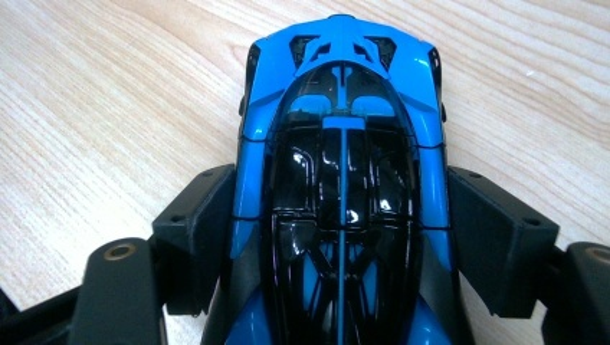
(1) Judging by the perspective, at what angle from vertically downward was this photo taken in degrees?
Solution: 22
